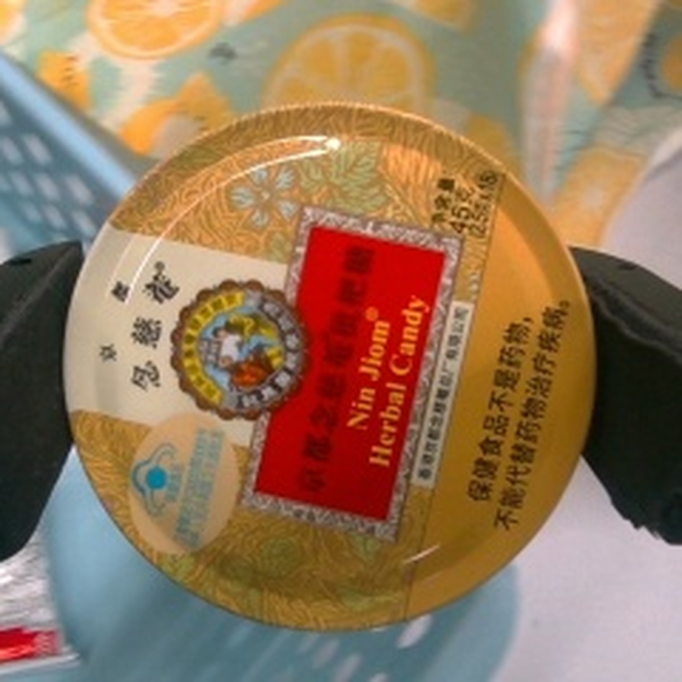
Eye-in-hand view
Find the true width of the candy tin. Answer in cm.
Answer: 6.4
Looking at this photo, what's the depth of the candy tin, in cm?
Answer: 7.4
